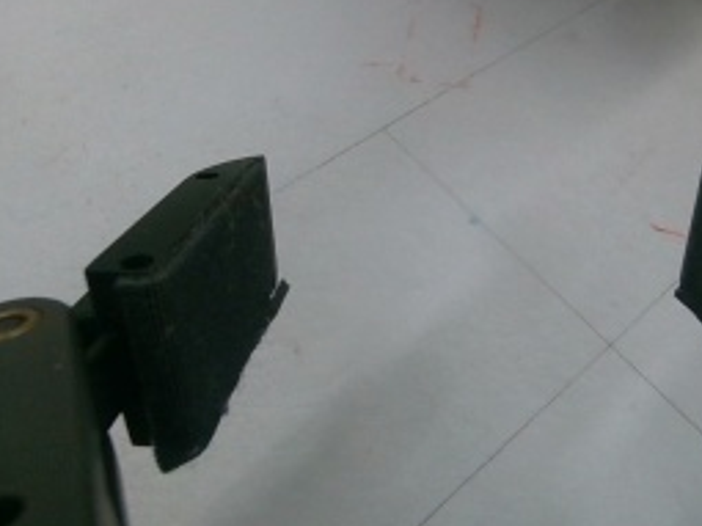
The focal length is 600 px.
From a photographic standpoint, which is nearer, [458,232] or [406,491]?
[406,491]

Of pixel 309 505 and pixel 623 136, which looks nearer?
pixel 309 505

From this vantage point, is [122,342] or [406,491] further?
[406,491]

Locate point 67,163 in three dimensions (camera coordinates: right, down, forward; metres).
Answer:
(-0.081, -0.029, 0.186)

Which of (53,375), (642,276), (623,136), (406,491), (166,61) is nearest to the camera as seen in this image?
(53,375)

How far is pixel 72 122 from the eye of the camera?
0.638ft

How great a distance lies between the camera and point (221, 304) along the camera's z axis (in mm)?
93

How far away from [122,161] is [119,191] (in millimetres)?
11

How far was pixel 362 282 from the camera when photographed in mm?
161

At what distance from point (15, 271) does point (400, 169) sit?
106 mm

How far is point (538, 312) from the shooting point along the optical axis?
0.154 metres

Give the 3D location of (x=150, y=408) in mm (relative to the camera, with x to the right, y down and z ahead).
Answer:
(-26, 19, 82)

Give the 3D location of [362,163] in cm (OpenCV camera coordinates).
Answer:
(0.4, -3.0, 18.1)

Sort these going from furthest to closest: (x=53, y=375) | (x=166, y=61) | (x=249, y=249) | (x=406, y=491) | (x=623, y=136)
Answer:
(x=166, y=61) > (x=623, y=136) > (x=406, y=491) > (x=249, y=249) > (x=53, y=375)

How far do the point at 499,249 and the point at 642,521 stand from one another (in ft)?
0.250

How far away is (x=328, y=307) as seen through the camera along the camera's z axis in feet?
0.519

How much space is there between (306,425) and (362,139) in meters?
0.088

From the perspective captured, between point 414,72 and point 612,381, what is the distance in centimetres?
11.7

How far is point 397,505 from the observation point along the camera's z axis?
0.437 ft

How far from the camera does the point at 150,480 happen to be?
14.0 centimetres

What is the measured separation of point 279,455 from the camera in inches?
5.54

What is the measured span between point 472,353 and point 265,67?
118 mm

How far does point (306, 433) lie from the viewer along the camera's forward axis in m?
0.143
